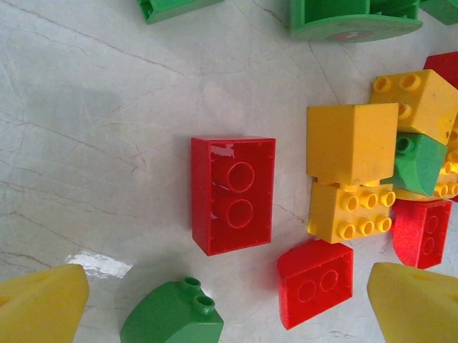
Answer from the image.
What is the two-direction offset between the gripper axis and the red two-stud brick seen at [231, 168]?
right by 2 mm; up by 24 mm
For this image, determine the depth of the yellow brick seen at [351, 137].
~131 mm
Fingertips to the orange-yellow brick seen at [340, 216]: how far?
~87 mm
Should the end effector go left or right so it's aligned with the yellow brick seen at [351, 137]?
right
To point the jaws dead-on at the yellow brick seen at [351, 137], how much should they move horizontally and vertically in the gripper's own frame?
right by 58 mm; up by 30 mm
